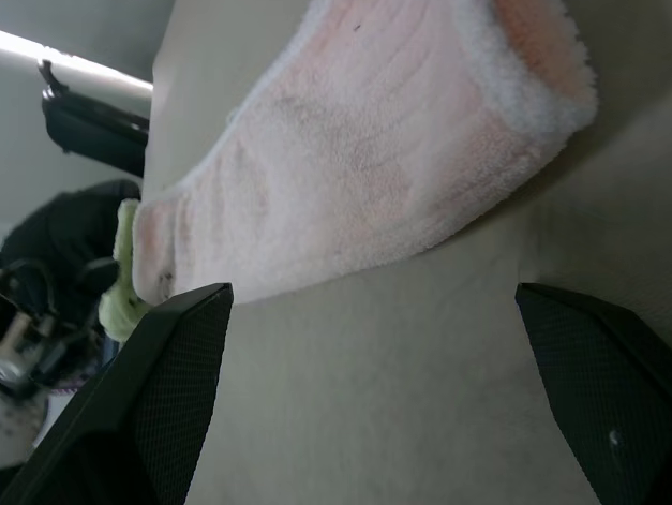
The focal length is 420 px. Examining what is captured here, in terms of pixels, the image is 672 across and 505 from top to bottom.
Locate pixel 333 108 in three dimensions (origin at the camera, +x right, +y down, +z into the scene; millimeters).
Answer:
(-1, -54, 158)

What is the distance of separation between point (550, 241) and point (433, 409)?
5.8 centimetres

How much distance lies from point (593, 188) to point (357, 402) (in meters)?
0.103

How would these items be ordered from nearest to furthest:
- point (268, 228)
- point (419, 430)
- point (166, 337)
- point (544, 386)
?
point (166, 337), point (544, 386), point (419, 430), point (268, 228)

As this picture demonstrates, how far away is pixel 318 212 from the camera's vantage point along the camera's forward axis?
0.543 ft

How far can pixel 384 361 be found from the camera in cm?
14.0

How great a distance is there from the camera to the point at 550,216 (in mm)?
95

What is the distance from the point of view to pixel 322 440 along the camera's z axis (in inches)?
6.59

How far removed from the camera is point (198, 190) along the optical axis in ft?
0.995

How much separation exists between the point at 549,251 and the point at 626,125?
29mm

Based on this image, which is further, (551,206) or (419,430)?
(419,430)

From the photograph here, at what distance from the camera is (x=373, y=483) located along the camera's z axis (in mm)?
140

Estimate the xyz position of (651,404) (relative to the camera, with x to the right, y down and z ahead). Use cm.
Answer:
(4.5, 2.2, 6.1)

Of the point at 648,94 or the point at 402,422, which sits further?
the point at 402,422

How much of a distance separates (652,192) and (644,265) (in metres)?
0.014

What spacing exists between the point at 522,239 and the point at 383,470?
0.286 ft

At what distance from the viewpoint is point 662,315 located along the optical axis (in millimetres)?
80

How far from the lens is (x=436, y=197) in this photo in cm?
11.5

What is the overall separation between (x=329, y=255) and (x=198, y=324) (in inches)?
3.42

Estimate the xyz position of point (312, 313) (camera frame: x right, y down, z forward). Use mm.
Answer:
(-10, 26, 178)

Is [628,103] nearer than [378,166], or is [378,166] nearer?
[628,103]

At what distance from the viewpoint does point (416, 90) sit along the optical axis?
121 mm

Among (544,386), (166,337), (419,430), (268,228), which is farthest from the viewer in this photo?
(268,228)
